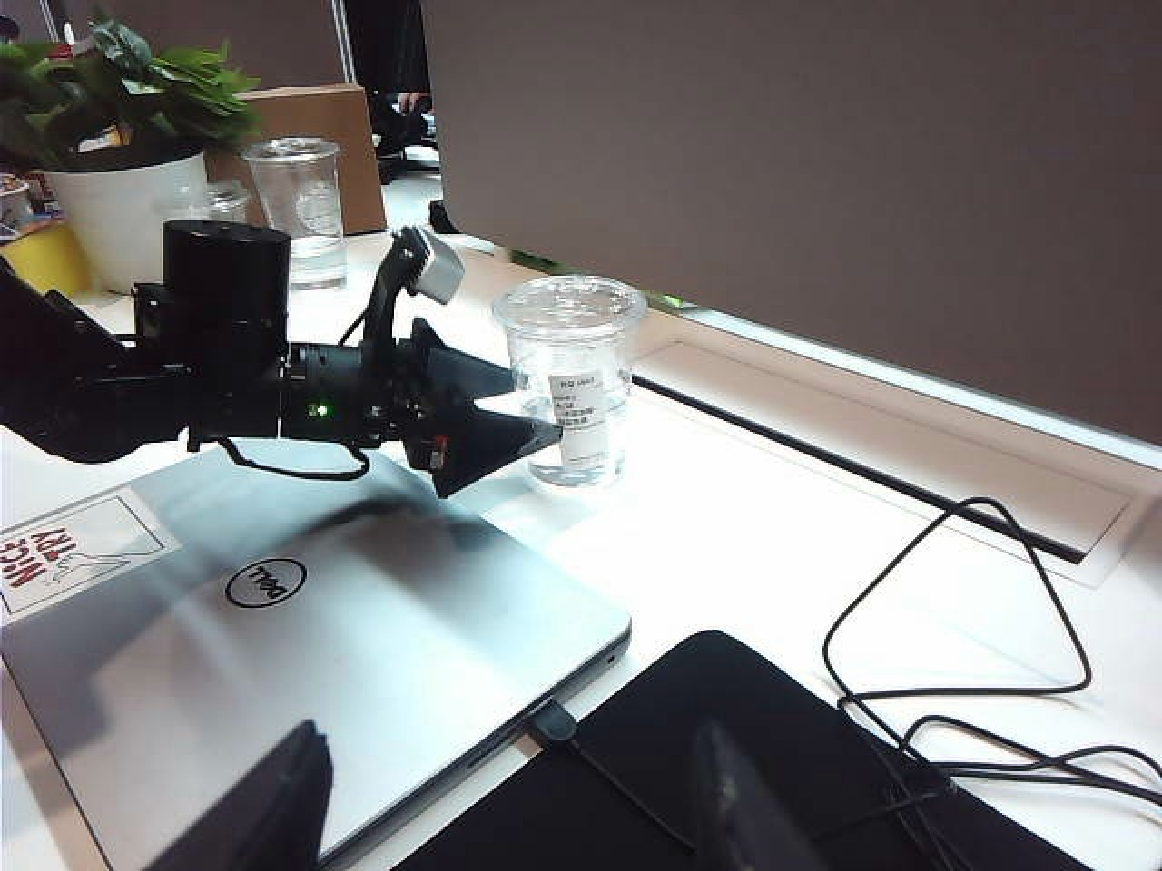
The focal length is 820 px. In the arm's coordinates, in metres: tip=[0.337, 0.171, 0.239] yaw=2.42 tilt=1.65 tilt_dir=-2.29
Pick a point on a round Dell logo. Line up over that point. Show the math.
Round Dell logo: pixel (267, 581)
Spot straight below the gripper: below the image
Gap right in the image ≈ -0.166 m
Gap up in the image ≈ 0.280 m
Image right, in the arm's axes = (cos(yaw), sin(yaw)) = (cos(2.42), sin(2.42)) = (-0.751, 0.661)
Image up, in the arm's axes = (-sin(yaw), cos(yaw)) = (-0.661, -0.751)
Move = gap right * image right + gap up * image up = -0.166 * (-0.751, 0.661) + 0.280 * (-0.661, -0.751) = (-0.060, -0.320) m
Target = tip + move = (0.337, 0.171) + (-0.060, -0.320) = (0.277, -0.149) m
Length of the move = sqrt((-0.060)^2 + (-0.320)^2) = 0.326 m
Already lined up (within 0.02 m)? 0.326 >= 0.02, so no
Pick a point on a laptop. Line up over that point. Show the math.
Laptop: pixel (365, 608)
Spot straight below the gripper: below the image
Gap right in the image ≈ -0.108 m
Gap up in the image ≈ 0.258 m
Image right, in the arm's axes = (cos(yaw), sin(yaw)) = (cos(2.42), sin(2.42)) = (-0.751, 0.661)
Image up, in the arm's axes = (-sin(yaw), cos(yaw)) = (-0.661, -0.751)
Move = gap right * image right + gap up * image up = -0.108 * (-0.751, 0.661) + 0.258 * (-0.661, -0.751) = (-0.089, -0.265) m
Target = tip + move = (0.337, 0.171) + (-0.089, -0.265) = (0.248, -0.094) m
Length of the move = sqrt((-0.089)^2 + (-0.265)^2) = 0.280 m
Already lined up (within 0.02 m)? 0.280 >= 0.02, so no
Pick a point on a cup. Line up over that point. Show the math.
Cup: pixel (571, 325)
Spot straight below the gripper: below the image
Gap right in the image ≈ -0.011 m
Gap up in the image ≈ 0.387 m
Image right, in the arm's axes = (cos(yaw), sin(yaw)) = (cos(2.42), sin(2.42)) = (-0.751, 0.661)
Image up, in the arm's axes = (-sin(yaw), cos(yaw)) = (-0.661, -0.751)
Move = gap right * image right + gap up * image up = -0.011 * (-0.751, 0.661) + 0.387 * (-0.661, -0.751) = (-0.248, -0.298) m
Target = tip + move = (0.337, 0.171) + (-0.248, -0.298) = (0.089, -0.127) m
Length of the move = sqrt((-0.248)^2 + (-0.298)^2) = 0.388 m
Already lined up (within 0.02 m)? 0.388 >= 0.02, so no
